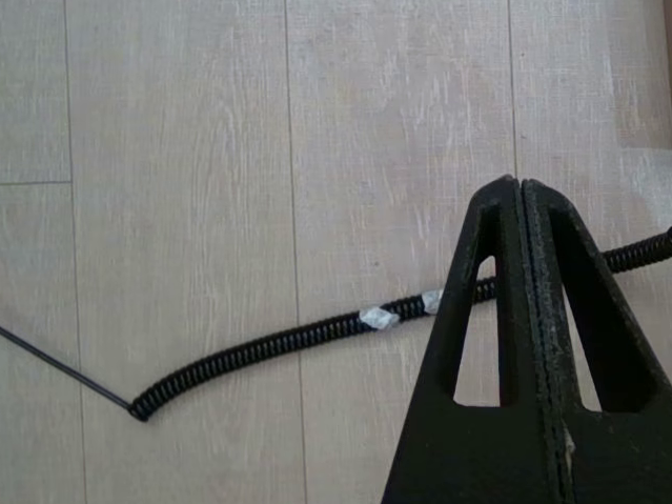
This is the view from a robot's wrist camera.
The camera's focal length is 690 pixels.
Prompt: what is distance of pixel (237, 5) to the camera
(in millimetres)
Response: 667 millimetres or so.

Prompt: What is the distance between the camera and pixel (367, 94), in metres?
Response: Close to 0.648 metres.

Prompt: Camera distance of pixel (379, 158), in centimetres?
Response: I'd say 64.7 centimetres.

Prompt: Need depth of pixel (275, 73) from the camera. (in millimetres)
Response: That's 662 millimetres.

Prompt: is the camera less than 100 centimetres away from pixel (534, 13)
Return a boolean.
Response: true

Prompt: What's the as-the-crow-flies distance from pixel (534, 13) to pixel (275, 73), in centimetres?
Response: Straight line: 25.3 centimetres.

